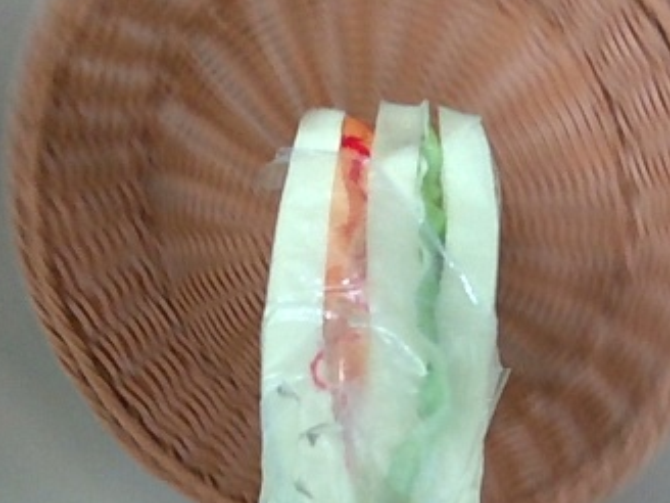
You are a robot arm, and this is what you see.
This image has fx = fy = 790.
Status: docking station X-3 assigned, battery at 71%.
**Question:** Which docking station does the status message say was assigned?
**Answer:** The assigned docking station is X-3.

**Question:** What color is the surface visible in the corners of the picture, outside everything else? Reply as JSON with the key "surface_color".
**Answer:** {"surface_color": "gray"}

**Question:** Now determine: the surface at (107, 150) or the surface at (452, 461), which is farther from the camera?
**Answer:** the surface at (107, 150)

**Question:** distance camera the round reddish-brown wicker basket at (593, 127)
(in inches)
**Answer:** about 13 inches

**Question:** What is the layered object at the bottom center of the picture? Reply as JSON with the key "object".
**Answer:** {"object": "sandwich"}

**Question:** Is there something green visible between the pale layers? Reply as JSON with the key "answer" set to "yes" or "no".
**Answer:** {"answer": "yes"}

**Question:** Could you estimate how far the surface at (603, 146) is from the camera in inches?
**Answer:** about 13 inches

